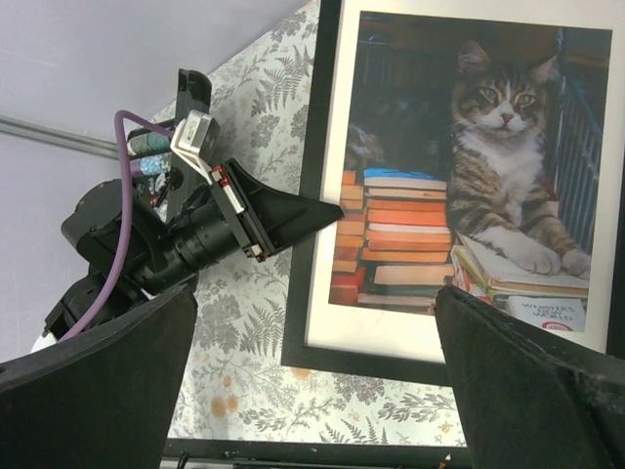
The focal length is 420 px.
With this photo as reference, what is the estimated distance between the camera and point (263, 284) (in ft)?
2.365

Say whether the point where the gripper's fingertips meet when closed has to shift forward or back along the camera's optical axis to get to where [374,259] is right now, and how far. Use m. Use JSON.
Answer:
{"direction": "forward", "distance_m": 0.266}

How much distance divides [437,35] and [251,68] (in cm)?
45.7

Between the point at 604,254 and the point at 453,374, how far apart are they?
326 mm

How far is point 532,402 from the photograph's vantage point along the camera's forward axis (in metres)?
0.080

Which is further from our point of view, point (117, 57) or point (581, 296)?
point (117, 57)

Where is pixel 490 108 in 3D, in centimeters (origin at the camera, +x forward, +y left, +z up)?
(40.3, -17.1, 12.0)

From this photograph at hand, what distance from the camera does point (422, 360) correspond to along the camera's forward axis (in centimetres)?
39.3

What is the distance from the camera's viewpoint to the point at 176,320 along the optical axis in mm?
127

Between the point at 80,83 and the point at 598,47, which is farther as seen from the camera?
the point at 80,83

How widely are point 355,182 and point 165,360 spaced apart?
32.9cm

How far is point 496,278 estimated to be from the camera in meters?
0.389

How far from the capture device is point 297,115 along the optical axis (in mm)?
708

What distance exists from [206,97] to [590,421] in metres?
0.637

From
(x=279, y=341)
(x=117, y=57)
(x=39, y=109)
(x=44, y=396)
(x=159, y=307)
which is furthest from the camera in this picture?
(x=39, y=109)

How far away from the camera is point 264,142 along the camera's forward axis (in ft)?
2.463

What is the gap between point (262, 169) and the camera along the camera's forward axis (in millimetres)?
749

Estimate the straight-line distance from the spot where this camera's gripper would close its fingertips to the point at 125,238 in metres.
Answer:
0.251

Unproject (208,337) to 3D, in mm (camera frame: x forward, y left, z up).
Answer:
(794, 196, -194)

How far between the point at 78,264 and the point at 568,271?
94.7 centimetres

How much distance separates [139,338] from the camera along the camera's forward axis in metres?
0.102

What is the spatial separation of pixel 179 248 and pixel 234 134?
0.454 meters

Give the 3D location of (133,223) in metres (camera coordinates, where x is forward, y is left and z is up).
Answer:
(0.358, 0.152, 0.009)

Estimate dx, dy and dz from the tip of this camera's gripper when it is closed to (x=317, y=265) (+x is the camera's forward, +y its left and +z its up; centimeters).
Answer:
(27.7, -0.5, -1.1)

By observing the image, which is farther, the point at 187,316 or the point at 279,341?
the point at 279,341

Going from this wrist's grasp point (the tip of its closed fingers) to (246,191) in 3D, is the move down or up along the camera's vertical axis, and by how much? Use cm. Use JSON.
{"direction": "up", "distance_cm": 6.1}

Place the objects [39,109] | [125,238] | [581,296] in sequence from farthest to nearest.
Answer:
1. [39,109]
2. [581,296]
3. [125,238]
